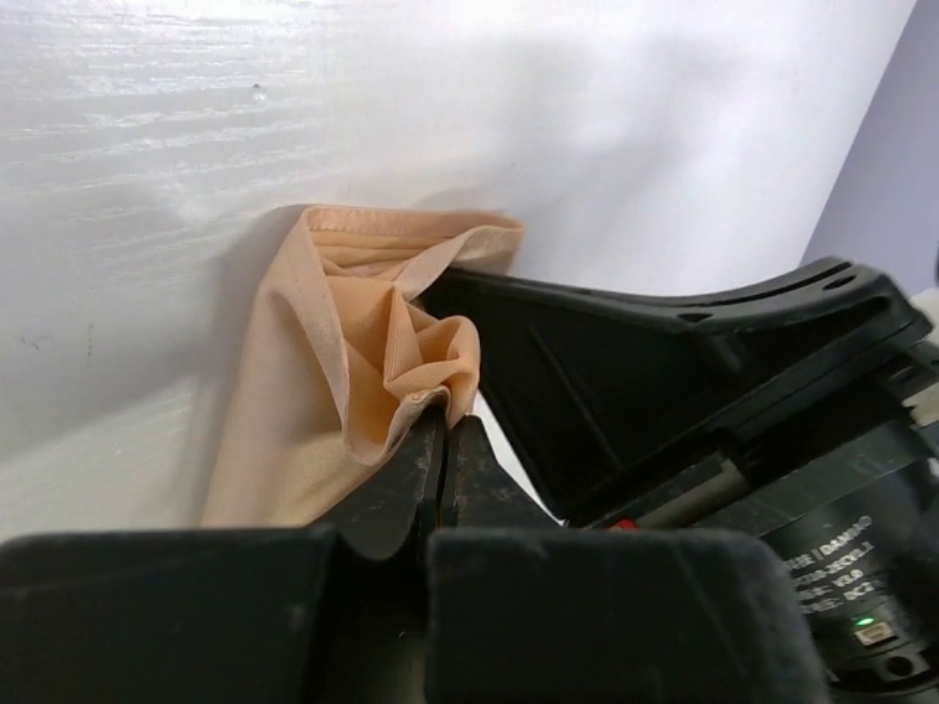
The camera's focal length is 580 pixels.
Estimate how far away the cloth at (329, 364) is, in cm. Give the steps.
Real size ≈ 6.0 cm
Endpoints: (245, 343), (471, 400)
Apparent size = sqrt((471 - 245)^2 + (400 - 343)^2) = 233 px
Depth = focal length * real size / apparent size = 580 * 6.0 / 233 = 14.9 cm
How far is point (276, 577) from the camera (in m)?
0.032
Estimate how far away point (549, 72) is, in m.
0.186
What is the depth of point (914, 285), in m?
0.531
